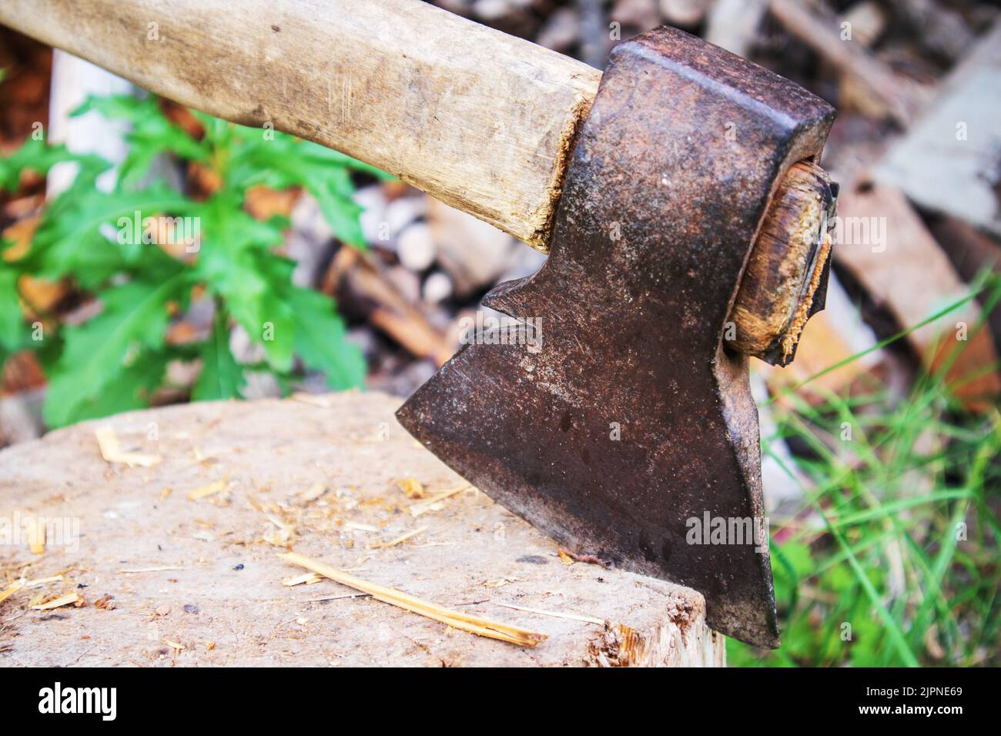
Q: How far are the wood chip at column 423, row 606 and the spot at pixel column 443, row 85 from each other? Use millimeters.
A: Around 148 mm.
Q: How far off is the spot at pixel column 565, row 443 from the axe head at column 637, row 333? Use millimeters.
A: I'd say 41 mm.
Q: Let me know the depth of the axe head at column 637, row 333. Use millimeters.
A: 340 mm.
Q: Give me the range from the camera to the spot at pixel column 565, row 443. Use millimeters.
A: It's about 358 mm away.
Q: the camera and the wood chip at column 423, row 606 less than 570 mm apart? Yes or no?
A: yes
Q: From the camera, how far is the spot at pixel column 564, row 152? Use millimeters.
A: Looks like 343 mm.
